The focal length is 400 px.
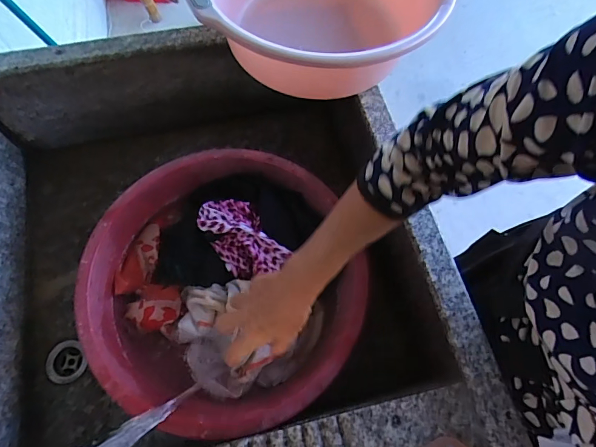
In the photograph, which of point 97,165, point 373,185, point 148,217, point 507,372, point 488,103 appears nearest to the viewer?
point 488,103

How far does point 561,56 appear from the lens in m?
0.228

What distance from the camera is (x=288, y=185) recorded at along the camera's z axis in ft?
1.992

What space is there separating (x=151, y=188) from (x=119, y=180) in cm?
18.8

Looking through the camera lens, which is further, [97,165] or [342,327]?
[97,165]

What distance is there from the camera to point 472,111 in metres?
0.303

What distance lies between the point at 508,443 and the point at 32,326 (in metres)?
0.653

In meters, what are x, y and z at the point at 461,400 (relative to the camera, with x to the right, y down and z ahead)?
(0.172, 0.186, 0.435)

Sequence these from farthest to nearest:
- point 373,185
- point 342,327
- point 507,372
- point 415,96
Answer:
point 415,96, point 342,327, point 507,372, point 373,185

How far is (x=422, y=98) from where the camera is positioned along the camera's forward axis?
5.275 feet

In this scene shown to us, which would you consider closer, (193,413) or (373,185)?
(373,185)

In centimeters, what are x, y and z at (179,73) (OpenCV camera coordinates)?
(-19.0, -24.2, 62.6)

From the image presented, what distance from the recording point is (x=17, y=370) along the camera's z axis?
0.571m

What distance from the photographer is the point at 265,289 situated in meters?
0.426

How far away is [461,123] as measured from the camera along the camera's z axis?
1.007 feet

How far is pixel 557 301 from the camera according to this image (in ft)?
0.916

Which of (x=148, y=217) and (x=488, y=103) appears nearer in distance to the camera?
(x=488, y=103)

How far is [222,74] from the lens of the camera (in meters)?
0.642

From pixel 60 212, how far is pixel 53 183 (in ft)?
0.196

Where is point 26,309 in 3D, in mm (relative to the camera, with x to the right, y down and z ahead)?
(-425, 133, 625)

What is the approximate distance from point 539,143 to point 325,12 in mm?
520

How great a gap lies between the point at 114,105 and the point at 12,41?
0.284 meters

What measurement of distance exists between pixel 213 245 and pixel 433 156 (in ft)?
1.130
